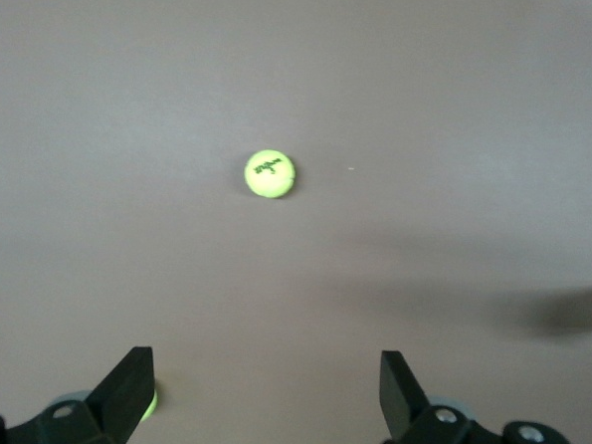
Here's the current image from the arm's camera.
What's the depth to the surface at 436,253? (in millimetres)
601

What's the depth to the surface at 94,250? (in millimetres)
611

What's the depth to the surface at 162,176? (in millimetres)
597

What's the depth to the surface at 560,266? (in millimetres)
600

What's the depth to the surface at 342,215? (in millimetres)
597

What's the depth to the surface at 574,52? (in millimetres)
567

